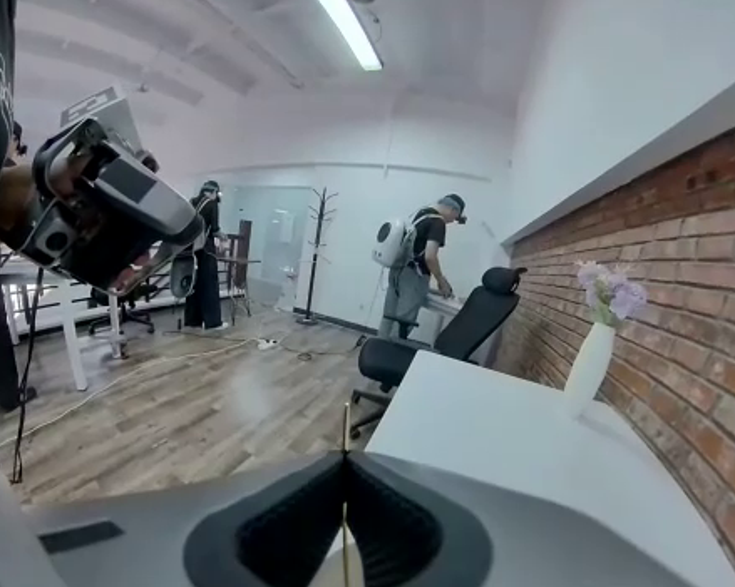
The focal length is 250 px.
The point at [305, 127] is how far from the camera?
From the lens, the point at [305, 127] is about 320.5cm away.
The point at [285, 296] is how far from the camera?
From the lens, the point at [285, 296] is about 350.7cm away.
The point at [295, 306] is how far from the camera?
From the lens, the point at [295, 306] is about 341.4cm away.
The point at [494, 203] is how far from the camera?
From the lens, the point at [494, 203] is about 265.8cm away.
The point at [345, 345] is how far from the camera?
From the lens, the point at [345, 345] is about 274.0cm away.
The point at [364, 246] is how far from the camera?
From the lens, the point at [364, 246] is about 310.1cm away.
